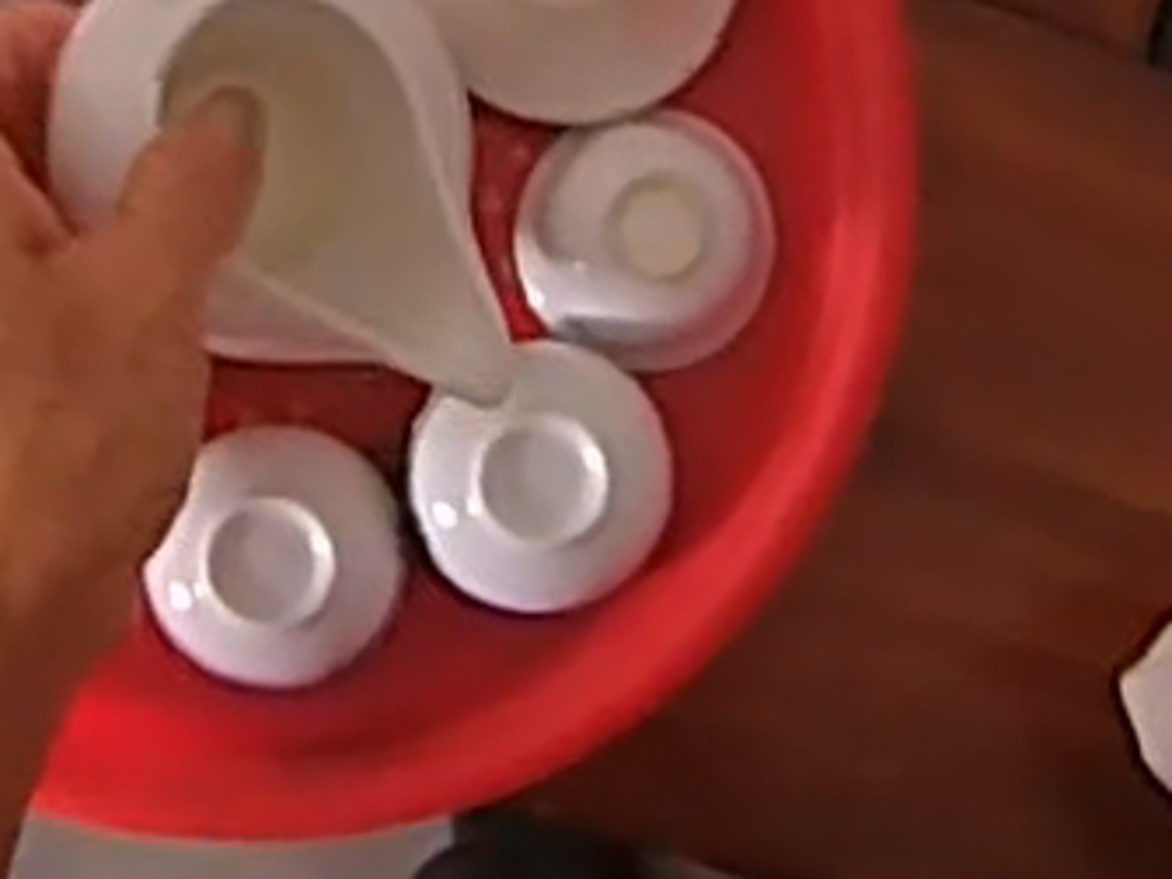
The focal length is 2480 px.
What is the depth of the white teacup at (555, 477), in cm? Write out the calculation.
Edge pixels: (542, 339), (542, 614)
Physical size ≈ 5.5 cm
Size in the image = 614 - 339 = 275 px
Distance = focal length * physical size / size in the image = 2480 * 5.5 / 275 = 49.6 cm
